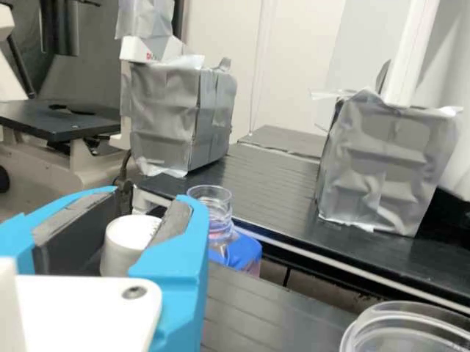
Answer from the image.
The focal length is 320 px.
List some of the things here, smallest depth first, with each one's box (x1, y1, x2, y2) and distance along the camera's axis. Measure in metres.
1. clear plastic container: [340, 301, 470, 352]; 0.163 m
2. gray wrapped box: [316, 90, 458, 236]; 0.285 m
3. gray wrapped box: [121, 59, 236, 175]; 0.352 m

